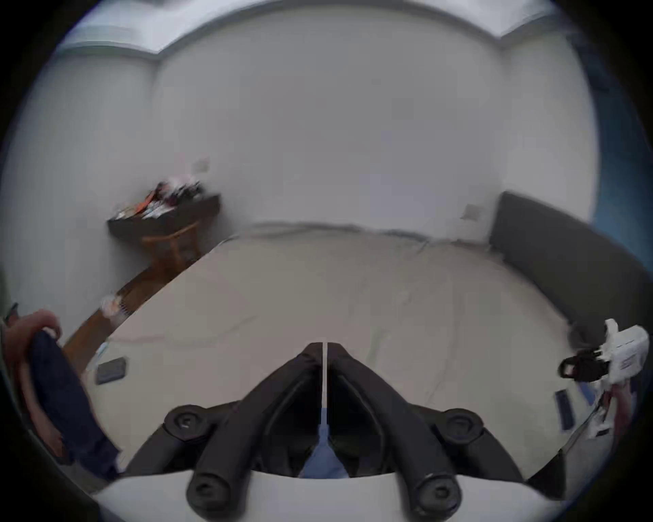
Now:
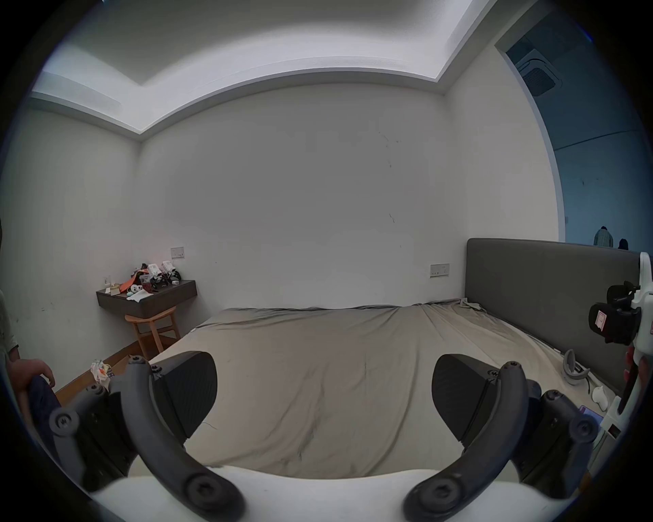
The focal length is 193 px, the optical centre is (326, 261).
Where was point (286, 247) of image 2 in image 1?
[325, 161]
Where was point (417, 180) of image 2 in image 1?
[466, 120]
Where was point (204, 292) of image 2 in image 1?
[229, 204]
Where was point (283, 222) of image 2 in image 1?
[325, 134]
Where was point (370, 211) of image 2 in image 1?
[417, 138]
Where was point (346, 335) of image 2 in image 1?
[386, 254]
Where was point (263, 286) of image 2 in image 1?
[295, 200]
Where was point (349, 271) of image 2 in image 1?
[388, 193]
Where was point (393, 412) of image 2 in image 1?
[446, 330]
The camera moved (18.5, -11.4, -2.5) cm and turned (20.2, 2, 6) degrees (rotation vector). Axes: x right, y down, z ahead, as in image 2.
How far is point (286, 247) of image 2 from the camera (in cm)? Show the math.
In image 1: (325, 161)
Lens distortion: too large to triangulate
Estimated depth: about 132.4 cm
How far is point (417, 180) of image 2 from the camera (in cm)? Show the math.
In image 1: (466, 120)
Lens distortion: too large to triangulate
Estimated depth: about 122.1 cm
